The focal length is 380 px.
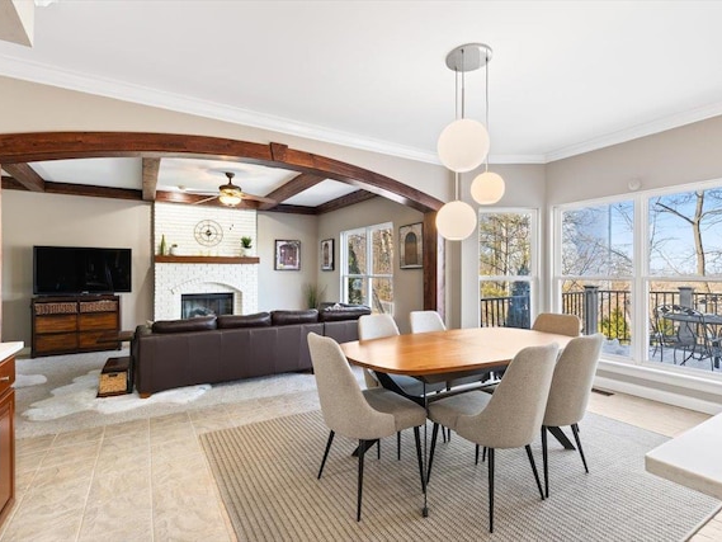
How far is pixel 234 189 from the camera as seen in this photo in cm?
526

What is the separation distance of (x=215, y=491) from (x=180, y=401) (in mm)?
1702

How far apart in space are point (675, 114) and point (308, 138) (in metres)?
3.42

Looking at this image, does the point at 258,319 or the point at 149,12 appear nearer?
the point at 149,12

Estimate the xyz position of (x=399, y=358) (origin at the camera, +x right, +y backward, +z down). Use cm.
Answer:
(22, -224, 51)

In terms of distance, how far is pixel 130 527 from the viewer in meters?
1.90

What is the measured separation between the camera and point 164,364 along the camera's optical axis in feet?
12.3

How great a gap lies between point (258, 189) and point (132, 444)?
463 centimetres

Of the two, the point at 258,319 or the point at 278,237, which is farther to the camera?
the point at 278,237

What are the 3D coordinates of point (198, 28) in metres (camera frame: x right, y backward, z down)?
(-0.97, -2.27, -1.44)

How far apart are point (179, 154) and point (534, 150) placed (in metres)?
3.88

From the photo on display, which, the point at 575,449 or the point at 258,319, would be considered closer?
the point at 575,449

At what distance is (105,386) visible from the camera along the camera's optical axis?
384cm

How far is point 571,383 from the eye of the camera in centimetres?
221

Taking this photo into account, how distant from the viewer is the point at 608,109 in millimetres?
3419

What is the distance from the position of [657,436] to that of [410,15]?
3.44 m

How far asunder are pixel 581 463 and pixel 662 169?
115 inches

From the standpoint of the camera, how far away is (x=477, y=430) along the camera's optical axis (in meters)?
1.98

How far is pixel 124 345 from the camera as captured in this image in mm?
6259

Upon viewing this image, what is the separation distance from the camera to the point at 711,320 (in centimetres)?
352

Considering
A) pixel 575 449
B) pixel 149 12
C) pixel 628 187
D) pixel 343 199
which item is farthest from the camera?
pixel 343 199

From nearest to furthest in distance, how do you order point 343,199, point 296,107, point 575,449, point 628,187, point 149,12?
point 149,12, point 575,449, point 296,107, point 628,187, point 343,199

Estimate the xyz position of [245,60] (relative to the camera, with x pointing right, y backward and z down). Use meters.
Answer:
(-0.79, -2.61, -1.44)
